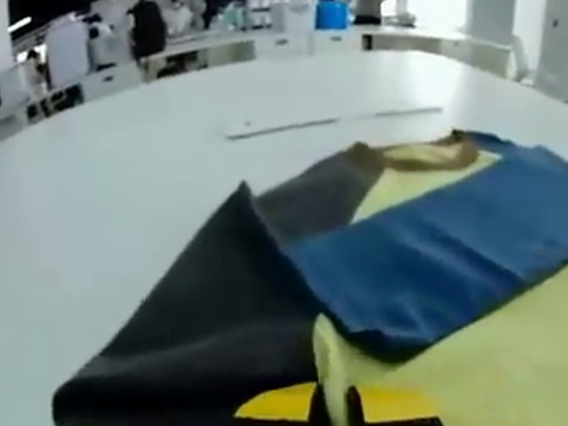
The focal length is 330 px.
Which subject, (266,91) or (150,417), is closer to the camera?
(150,417)

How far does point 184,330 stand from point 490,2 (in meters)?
4.458

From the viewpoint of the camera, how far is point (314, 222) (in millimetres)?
200

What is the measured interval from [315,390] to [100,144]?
17.66 inches

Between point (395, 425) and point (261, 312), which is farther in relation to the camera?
point (261, 312)

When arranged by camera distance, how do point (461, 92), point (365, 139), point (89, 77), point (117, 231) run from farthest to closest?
point (89, 77) > point (461, 92) > point (365, 139) > point (117, 231)

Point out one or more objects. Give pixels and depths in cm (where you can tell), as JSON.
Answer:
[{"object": "brownish collar", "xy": [433, 153], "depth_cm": 26.9}, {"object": "broad white table", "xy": [22, 284]}, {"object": "blue panel", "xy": [467, 245], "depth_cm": 16.3}, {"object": "garment", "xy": [507, 331], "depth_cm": 11.9}]

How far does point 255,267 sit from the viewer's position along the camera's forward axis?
0.171 meters

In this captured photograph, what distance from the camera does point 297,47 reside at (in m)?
2.118

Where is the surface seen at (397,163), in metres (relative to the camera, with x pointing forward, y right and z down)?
(0.259, 0.091, -0.042)

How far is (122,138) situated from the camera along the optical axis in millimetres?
418

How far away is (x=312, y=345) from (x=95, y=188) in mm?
283

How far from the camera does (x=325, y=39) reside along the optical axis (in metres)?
2.133

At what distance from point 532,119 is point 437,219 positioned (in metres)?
0.384

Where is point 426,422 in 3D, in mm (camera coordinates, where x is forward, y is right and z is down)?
(73, 39, 59)

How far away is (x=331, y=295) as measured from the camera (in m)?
0.146

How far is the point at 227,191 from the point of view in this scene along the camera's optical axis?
259mm

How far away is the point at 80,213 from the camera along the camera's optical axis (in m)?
0.265
